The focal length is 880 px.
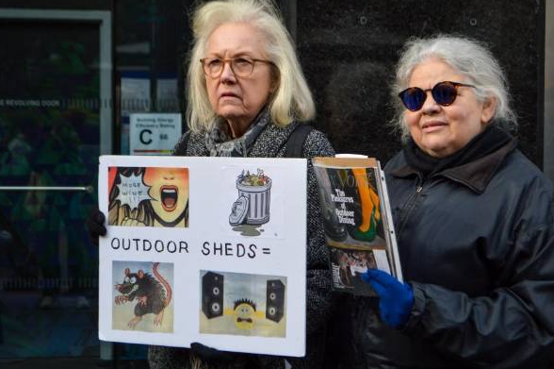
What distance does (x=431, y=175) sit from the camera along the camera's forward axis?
8.04ft

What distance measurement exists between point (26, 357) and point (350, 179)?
3794 mm

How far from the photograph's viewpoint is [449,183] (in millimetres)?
2400

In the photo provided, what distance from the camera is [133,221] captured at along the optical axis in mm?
2664

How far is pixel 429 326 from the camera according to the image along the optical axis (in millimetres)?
2180

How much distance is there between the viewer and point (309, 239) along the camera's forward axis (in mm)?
2675

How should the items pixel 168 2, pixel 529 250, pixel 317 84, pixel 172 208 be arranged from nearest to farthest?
1. pixel 529 250
2. pixel 172 208
3. pixel 317 84
4. pixel 168 2

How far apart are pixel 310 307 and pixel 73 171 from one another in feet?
9.97

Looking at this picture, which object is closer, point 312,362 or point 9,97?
point 312,362

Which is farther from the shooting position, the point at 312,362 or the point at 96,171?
the point at 96,171

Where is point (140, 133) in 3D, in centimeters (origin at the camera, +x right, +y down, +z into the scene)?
(-81, -30, 522)

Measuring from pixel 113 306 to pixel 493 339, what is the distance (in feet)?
3.80

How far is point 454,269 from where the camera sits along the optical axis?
2298 millimetres

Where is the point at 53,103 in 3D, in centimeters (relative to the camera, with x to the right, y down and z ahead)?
(-135, -49, 530)

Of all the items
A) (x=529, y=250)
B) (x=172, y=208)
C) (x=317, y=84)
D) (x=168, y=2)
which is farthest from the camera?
(x=168, y=2)

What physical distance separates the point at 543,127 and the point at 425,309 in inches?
97.3

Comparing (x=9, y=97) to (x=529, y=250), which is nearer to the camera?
(x=529, y=250)

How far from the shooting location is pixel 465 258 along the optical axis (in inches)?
89.7

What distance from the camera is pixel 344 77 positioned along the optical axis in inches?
163

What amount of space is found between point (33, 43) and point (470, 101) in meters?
3.57

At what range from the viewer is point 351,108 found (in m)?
4.14

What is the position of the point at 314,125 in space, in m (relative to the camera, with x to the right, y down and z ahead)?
(0.18, -0.28, 4.13)

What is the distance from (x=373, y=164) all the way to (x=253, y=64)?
79cm
